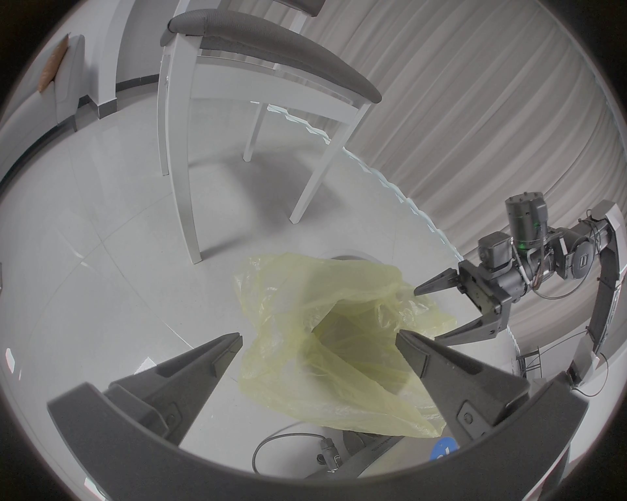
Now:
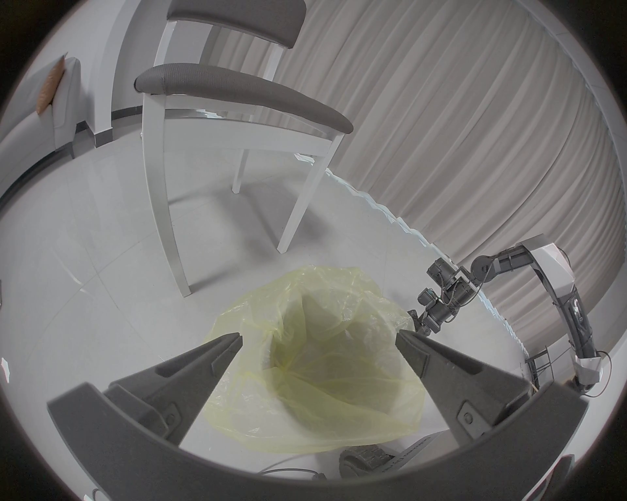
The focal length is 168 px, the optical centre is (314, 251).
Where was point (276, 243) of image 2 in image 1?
[289, 213]
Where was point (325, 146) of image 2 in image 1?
[351, 113]
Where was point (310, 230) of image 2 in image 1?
[322, 203]
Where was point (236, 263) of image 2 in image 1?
[248, 231]
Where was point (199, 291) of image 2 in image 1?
[210, 258]
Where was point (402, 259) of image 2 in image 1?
[410, 240]
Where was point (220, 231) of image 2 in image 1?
[232, 198]
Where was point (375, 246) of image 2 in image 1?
[385, 224]
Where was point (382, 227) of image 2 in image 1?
[393, 206]
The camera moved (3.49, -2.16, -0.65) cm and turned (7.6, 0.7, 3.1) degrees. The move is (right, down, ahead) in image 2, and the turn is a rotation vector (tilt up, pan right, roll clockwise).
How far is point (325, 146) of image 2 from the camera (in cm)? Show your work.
In image 1: (351, 113)
Lens distortion: too large to triangulate
Estimated depth ≈ 32.4 cm
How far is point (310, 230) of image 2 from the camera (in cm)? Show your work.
In image 1: (322, 203)
Lens distortion: small
With the camera's turn undone = (322, 203) rotated by (-7.6, -0.7, -3.1) degrees = (318, 226)
Parallax in x = 318 - 310 = 8 px, too small to triangulate
Estimated depth ≈ 73.7 cm
